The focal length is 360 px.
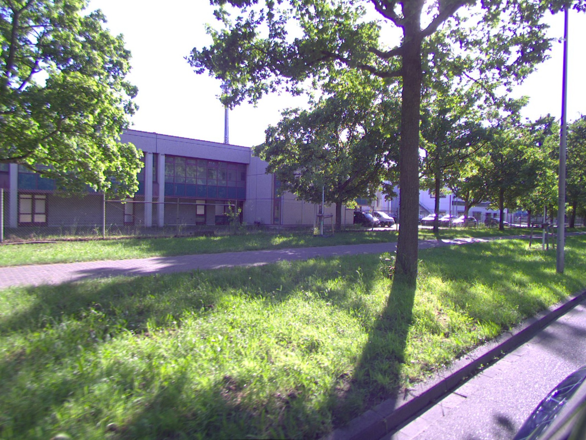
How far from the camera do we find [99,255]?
8.61m

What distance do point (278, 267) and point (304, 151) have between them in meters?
16.0

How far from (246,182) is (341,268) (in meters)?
30.6

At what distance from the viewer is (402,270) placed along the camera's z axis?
25.4 feet

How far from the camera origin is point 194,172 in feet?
121

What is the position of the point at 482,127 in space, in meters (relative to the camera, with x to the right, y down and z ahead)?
(10.46, -4.93, 20.97)

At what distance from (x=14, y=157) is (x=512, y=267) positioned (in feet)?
47.9

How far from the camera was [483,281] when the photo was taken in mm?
7537

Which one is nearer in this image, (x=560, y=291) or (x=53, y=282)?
(x=53, y=282)

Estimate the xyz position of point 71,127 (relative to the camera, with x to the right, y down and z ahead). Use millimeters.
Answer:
(-7229, -2905, 11300)

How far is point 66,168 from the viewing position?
491 inches

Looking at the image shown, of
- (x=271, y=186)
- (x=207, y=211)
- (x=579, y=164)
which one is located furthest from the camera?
(x=207, y=211)

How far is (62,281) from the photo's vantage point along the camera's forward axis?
18.6 feet

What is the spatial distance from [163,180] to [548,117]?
1588 inches

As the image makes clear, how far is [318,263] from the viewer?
347 inches

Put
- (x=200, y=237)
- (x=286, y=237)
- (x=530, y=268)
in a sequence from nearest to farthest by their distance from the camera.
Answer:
(x=530, y=268) < (x=200, y=237) < (x=286, y=237)

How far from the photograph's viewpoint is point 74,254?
848cm

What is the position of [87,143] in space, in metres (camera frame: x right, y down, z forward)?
(-6.91, -2.48, 11.70)

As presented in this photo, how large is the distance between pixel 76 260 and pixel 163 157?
81.3 feet

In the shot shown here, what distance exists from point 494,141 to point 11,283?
75.6 ft

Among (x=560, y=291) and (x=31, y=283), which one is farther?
(x=560, y=291)

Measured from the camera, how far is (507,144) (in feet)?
85.8
